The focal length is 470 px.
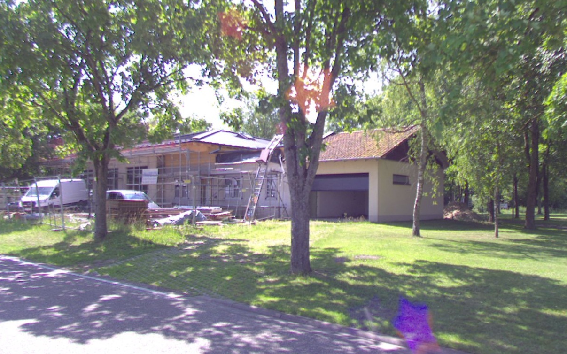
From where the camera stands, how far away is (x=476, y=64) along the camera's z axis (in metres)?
4.94

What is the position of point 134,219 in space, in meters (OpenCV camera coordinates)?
(-5.32, 1.47, 17.00)

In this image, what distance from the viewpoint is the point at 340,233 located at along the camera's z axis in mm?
16603

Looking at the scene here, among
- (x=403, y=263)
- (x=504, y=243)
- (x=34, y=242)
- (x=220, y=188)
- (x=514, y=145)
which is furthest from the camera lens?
(x=220, y=188)

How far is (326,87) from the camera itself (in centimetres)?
891

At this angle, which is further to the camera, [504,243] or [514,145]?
[514,145]

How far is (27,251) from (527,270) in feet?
42.1

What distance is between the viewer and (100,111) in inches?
616

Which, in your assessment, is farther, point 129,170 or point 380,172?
point 129,170

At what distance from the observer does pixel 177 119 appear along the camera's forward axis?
18557 mm

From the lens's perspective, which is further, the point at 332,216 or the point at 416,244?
the point at 332,216

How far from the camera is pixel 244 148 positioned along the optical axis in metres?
33.9

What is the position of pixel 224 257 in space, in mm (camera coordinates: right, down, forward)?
(-1457, 1938, 11731)

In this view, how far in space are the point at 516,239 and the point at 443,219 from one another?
10993 mm

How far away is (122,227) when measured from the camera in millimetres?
15369

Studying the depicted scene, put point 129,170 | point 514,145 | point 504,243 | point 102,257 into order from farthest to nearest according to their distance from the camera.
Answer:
point 129,170, point 514,145, point 504,243, point 102,257

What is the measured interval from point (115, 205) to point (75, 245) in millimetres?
3185

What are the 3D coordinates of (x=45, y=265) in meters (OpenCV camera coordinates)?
(-5.41, 1.97, 10.91)

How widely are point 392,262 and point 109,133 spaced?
878 centimetres

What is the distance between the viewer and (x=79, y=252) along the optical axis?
501 inches

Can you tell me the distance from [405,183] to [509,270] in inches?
673

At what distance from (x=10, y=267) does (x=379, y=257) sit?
26.8ft

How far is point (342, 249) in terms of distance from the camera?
12229mm
